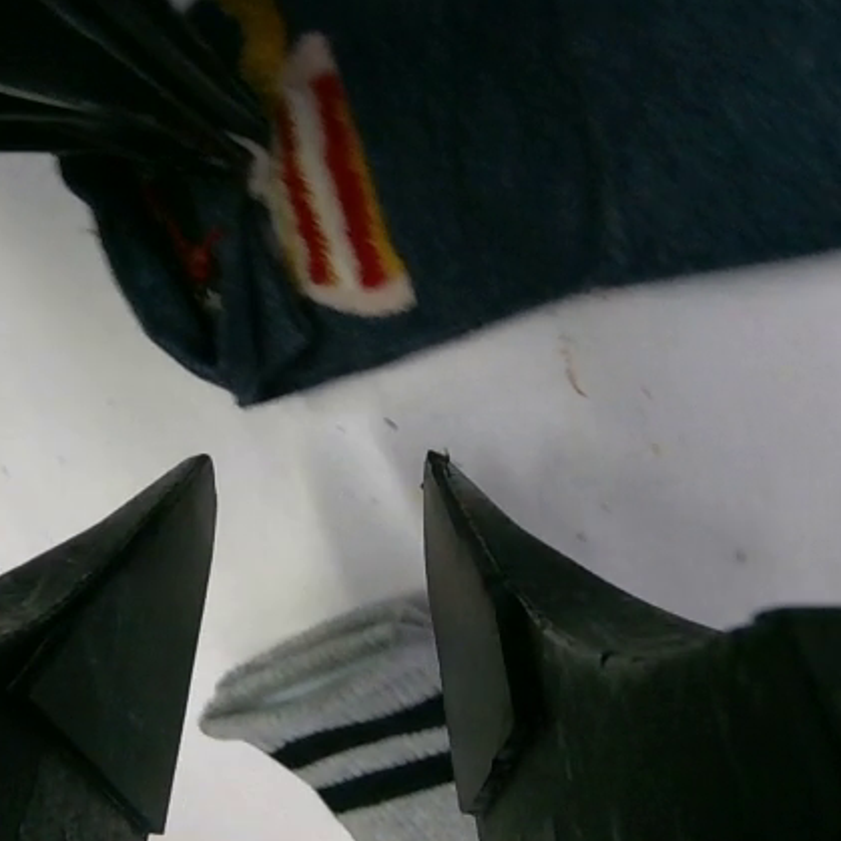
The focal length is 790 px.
[request] Distance of the grey sock from the gripper fingertips in cm? No need to be exact. Spell it out.
[reply] seven centimetres
